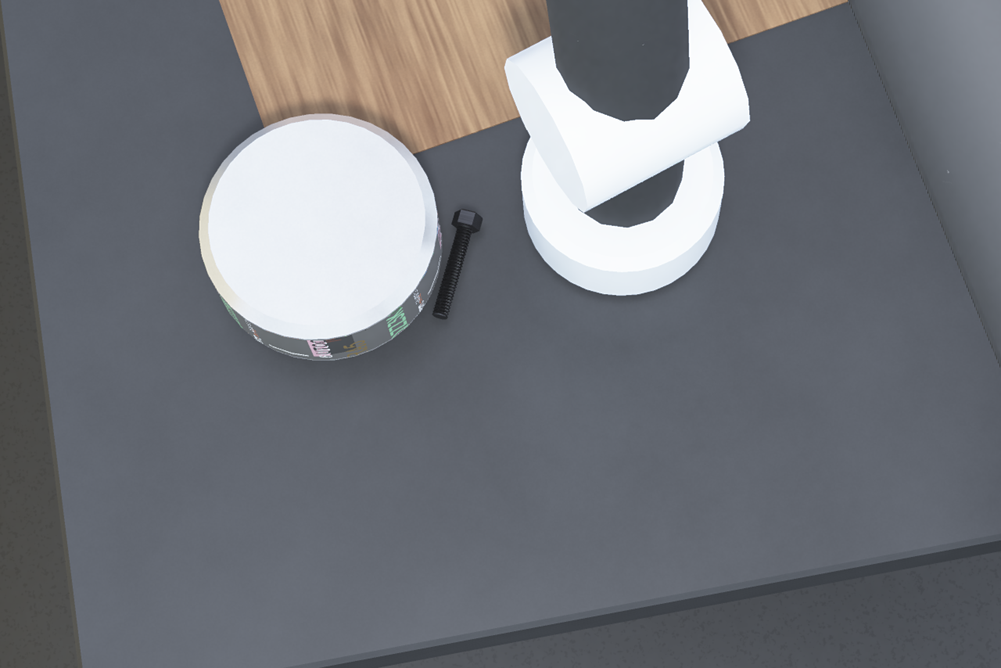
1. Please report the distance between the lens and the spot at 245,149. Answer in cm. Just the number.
75.2
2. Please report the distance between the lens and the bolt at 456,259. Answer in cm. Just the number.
76.8
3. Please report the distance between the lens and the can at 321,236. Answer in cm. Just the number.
74.2
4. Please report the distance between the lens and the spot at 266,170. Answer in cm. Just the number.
75.0
